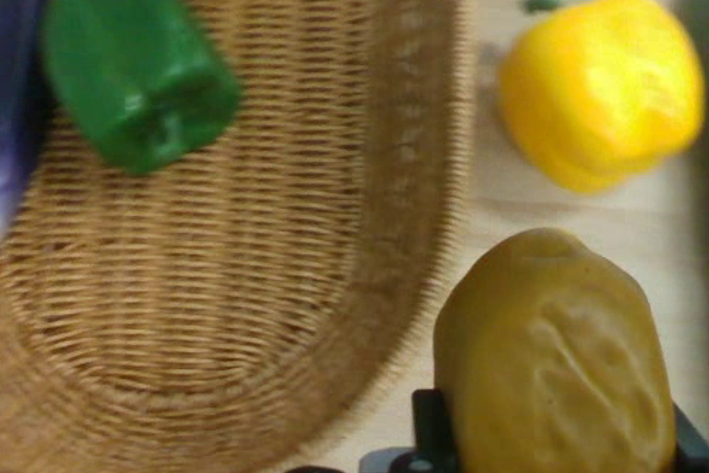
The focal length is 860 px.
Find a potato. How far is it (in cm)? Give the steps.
Position in the image: (556, 378)
Edges: (449, 405), (670, 393)
Span in the image = √((670 − 449)² + (405 − 393)²) = 221 px
Physical span ≈ 4.0 cm
Distance from the camera = focal length × physical span ÷ span in the image = 860 × 4.0 ÷ 221 = 15.6 cm
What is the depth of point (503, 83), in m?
0.373
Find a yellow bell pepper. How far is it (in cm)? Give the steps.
Position in the image: (604, 88)
Edges: (561, 9), (642, 172)
Span in the image = √((642 − 561)² + (172 − 9)²) = 182 px
Physical span ≈ 7.6 cm
Distance from the camera = focal length × physical span ÷ span in the image = 860 × 7.6 ÷ 182 = 35.9 cm
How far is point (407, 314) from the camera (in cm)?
33.4
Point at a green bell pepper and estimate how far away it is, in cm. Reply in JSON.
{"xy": [137, 60], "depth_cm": 35.1}
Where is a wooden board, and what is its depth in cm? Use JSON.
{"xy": [498, 209], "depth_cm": 40.4}
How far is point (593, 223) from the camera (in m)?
0.402
